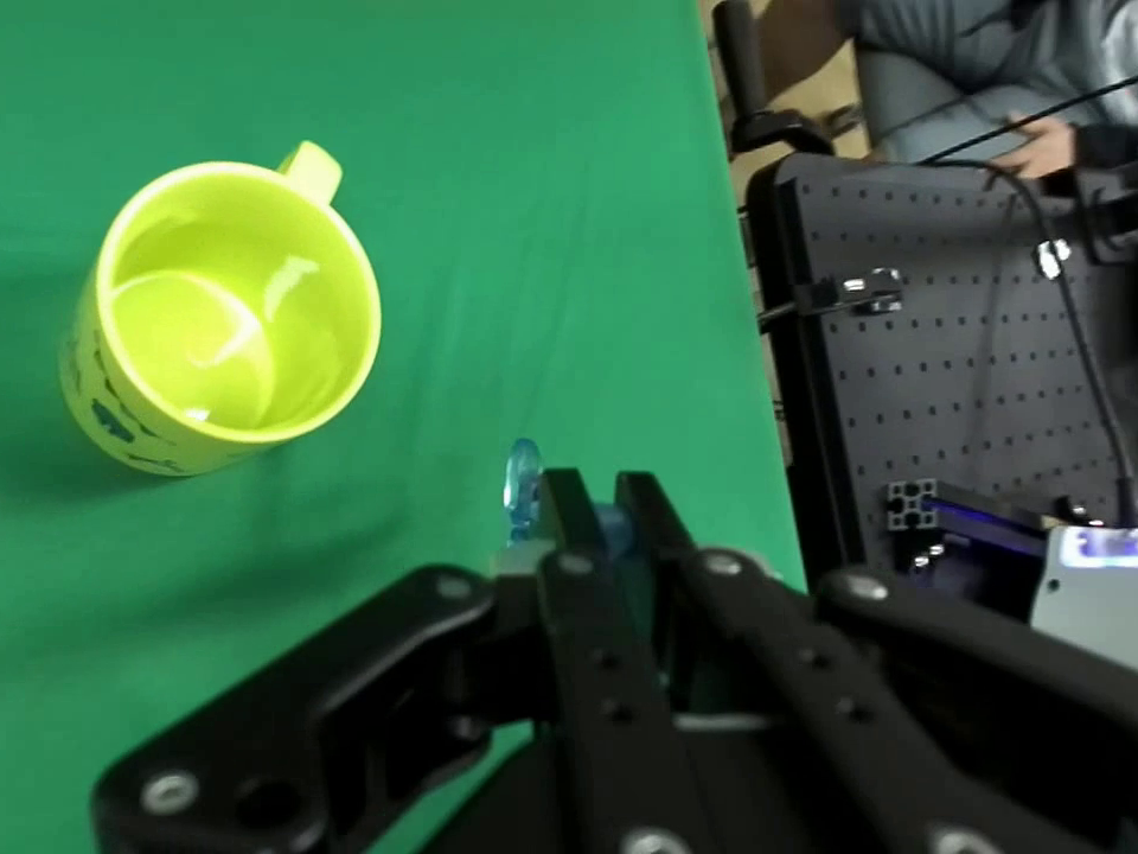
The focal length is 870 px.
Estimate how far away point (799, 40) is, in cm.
134.1
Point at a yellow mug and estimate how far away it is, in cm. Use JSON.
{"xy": [223, 342], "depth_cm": 34.3}
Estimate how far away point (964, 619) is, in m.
0.114
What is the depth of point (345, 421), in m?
0.372
